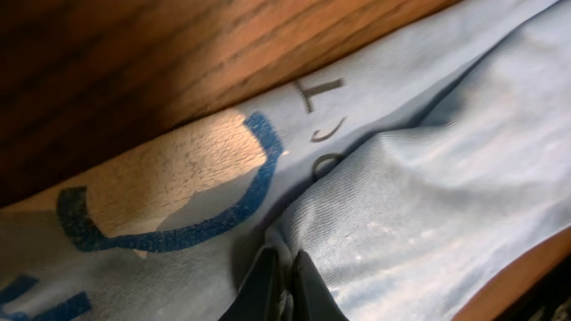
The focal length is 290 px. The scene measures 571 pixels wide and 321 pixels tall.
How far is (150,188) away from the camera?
82mm

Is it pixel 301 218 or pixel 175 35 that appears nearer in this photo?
pixel 175 35

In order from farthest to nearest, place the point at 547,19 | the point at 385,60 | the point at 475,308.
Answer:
the point at 475,308
the point at 547,19
the point at 385,60

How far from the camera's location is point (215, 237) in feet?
0.323

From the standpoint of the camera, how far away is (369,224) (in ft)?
0.409

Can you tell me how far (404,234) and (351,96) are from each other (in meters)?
0.079

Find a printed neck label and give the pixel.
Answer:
(178,187)

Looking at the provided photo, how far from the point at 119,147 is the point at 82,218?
22mm

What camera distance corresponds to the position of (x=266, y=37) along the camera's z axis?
8.1cm

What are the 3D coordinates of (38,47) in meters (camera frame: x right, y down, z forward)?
(-0.053, -0.024, 0.062)

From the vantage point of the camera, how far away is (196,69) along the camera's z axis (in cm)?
7.7

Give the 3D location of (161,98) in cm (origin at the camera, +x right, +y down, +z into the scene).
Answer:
(-3.3, -1.7, 7.6)

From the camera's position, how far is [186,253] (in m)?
0.096

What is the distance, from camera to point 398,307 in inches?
6.85

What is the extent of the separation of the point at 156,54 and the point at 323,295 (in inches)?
2.74

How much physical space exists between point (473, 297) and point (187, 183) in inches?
11.43

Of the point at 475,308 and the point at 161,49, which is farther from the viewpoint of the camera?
the point at 475,308

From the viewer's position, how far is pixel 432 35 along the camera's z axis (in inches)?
4.09
